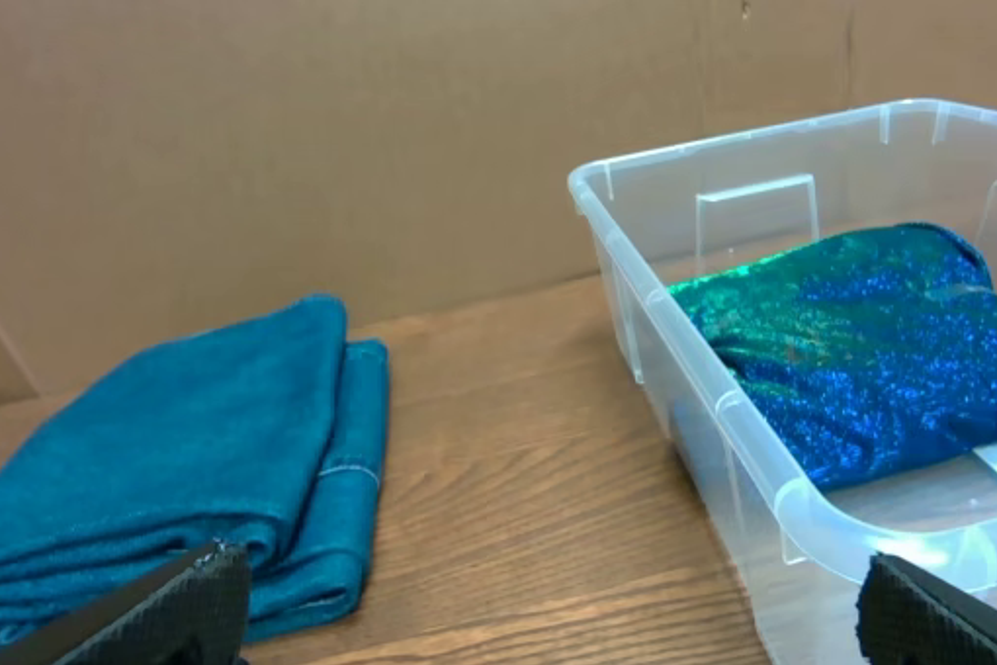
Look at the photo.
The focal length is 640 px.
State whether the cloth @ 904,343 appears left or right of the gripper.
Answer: right
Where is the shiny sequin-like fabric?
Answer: inside the clear plastic bin
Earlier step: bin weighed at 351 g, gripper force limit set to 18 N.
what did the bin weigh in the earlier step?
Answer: The bin weighed 351 g.
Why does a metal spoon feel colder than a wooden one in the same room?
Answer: Metal conducts heat away from your hand faster than wood does.
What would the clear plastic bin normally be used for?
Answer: storing or carrying things
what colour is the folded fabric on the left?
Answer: It's teal blue.
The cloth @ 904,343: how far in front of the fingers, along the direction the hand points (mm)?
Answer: 239 millimetres
